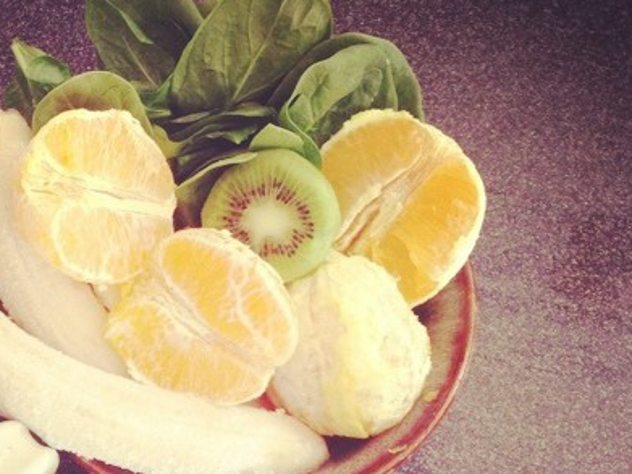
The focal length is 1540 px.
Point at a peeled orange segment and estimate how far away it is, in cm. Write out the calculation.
Pixel: (404, 198)
Opposite edges: (359, 114), (450, 280)
Apparent size = √((450 - 359)² + (280 - 114)²) = 189 px
Actual size ≈ 6.4 cm
Distance from the camera = focal length × actual size / apparent size = 1540 × 6.4 / 189 = 52.1 cm
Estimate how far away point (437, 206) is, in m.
0.519
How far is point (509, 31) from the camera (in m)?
0.647
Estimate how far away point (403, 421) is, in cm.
51.6
